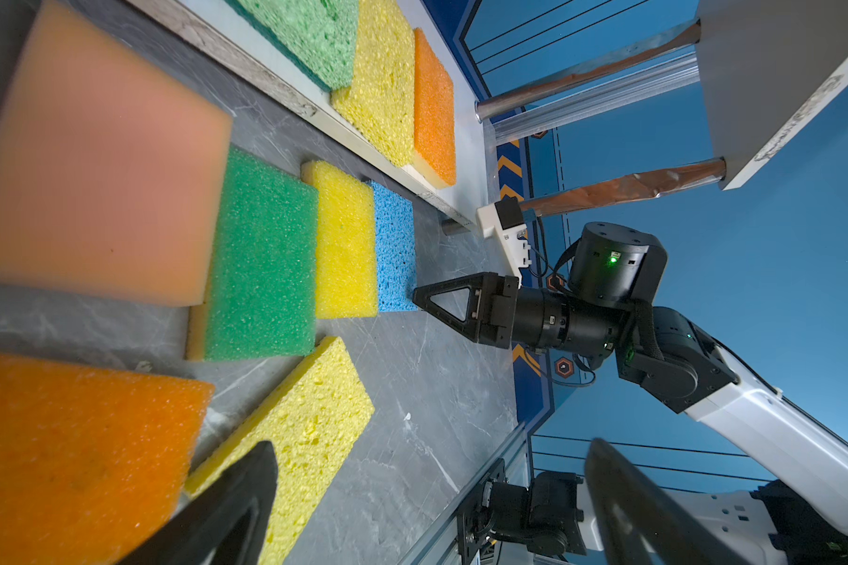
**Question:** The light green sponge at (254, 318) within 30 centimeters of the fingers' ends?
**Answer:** Yep.

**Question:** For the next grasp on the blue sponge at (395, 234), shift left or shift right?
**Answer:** left

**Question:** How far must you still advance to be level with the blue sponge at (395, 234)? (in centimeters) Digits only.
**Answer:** 25.9

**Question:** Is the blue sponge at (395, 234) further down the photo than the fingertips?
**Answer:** Nope.

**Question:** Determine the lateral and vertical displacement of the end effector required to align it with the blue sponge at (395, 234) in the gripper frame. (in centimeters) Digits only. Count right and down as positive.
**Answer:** (-3.6, 2.5)

